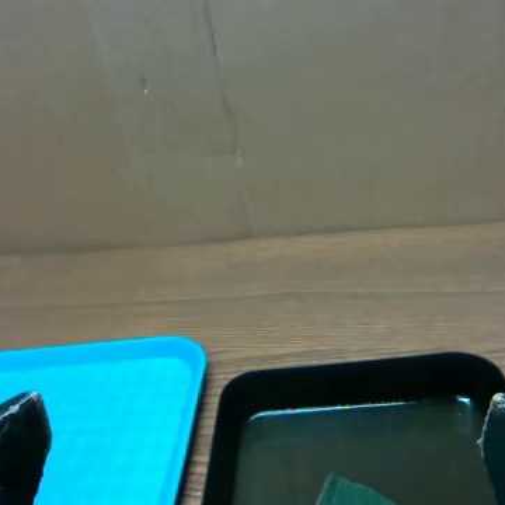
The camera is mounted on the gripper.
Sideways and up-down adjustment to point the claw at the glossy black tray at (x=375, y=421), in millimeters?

Right 76 millimeters and down 168 millimeters.

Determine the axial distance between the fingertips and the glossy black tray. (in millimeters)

Approx. 167 millimeters.

